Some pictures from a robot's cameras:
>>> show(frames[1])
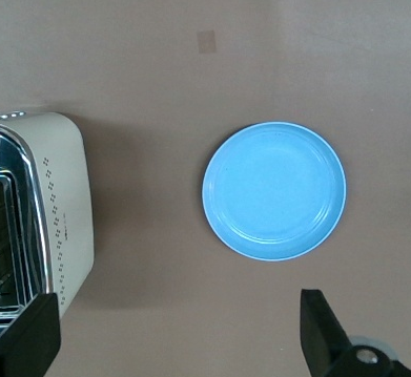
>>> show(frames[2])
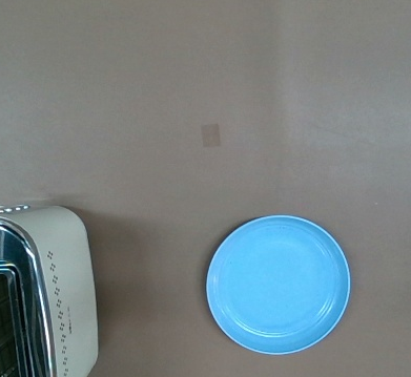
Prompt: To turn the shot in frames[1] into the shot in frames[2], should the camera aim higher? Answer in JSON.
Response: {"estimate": "yes"}

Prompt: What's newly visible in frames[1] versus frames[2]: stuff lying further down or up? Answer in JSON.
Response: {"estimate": "down"}

